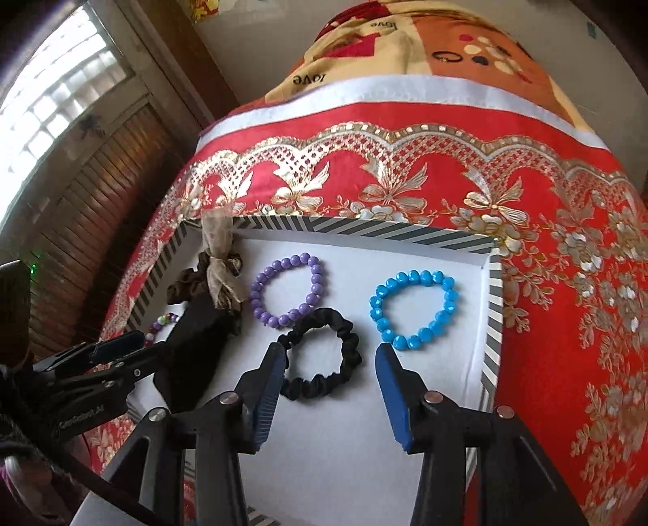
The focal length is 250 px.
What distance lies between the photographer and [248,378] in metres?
0.091

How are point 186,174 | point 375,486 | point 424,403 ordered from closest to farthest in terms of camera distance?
point 424,403, point 375,486, point 186,174

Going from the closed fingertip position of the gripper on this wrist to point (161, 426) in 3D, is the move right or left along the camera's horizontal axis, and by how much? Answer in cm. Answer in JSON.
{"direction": "left", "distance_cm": 5.4}

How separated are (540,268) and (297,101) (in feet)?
1.216

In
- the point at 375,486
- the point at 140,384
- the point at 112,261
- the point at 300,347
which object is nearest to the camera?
the point at 375,486

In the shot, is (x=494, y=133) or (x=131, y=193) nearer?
(x=494, y=133)

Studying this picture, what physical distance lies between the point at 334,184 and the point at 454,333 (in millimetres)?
193

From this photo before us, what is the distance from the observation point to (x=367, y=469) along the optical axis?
0.130 m

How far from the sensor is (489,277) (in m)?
0.149

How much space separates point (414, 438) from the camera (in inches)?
2.48

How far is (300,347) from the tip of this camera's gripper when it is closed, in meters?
0.060

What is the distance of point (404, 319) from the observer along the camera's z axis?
0.561 ft

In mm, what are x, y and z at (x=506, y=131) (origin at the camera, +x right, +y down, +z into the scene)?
(203, -176, 185)

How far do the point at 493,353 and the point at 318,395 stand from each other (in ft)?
0.381

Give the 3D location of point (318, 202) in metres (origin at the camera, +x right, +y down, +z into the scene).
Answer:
(-0.008, -0.090, 0.258)

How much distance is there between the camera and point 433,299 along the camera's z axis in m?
0.170

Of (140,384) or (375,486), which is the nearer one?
(375,486)

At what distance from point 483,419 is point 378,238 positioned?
0.152 metres

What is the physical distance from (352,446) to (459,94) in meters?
0.370

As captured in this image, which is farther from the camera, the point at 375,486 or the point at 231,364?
the point at 231,364

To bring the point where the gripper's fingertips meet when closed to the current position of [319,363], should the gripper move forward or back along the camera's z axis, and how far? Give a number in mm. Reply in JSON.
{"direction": "forward", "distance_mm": 46}

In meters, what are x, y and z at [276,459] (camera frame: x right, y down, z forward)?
(-0.036, 0.126, 0.149)

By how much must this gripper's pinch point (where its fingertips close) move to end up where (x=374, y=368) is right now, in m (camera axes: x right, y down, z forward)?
(0.032, 0.019, 0.033)

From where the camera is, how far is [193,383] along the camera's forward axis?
0.180m

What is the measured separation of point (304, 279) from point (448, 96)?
276mm

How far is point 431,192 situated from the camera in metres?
0.219

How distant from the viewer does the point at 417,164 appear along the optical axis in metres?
0.225
